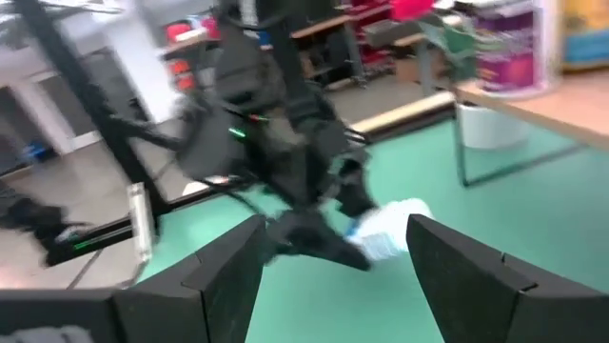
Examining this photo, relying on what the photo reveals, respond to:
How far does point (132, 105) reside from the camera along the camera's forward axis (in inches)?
175.26

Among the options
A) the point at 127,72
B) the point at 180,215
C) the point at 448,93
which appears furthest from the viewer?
the point at 127,72

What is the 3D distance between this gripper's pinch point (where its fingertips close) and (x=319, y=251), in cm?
18.9

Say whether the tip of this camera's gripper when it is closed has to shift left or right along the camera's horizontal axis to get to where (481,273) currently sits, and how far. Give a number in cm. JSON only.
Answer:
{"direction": "right", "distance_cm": 2.8}

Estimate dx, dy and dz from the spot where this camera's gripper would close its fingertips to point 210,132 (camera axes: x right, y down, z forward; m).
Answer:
(-0.094, -0.053, 0.159)

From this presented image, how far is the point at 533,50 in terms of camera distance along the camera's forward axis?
0.259m

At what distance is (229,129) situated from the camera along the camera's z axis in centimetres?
26.3

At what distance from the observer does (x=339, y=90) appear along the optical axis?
384.9 centimetres

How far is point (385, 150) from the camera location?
590 millimetres

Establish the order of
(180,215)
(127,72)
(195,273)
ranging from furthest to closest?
(127,72)
(180,215)
(195,273)

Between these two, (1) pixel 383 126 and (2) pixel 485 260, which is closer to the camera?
(2) pixel 485 260

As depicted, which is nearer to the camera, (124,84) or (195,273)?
(195,273)

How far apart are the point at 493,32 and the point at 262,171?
0.244 m

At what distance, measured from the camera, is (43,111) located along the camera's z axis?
4.145 m

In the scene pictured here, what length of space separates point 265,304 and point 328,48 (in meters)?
3.758

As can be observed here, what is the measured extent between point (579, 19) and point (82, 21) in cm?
511.4

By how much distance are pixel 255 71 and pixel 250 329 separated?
0.270 meters

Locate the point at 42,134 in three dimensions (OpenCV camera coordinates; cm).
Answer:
(-368.5, -51.9, 424.4)

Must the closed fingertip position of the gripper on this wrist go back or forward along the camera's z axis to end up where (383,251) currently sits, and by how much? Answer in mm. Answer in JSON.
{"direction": "forward", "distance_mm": 182}

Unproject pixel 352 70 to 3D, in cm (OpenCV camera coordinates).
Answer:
(57.8, -126.7, 381.9)

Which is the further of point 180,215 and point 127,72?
point 127,72

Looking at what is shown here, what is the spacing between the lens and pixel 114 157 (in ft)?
1.831

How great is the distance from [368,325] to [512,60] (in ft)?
0.909

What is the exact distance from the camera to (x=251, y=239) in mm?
85

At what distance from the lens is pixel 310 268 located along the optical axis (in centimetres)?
38.8

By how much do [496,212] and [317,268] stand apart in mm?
227

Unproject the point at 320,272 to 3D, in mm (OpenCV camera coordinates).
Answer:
(17, 123, 377)
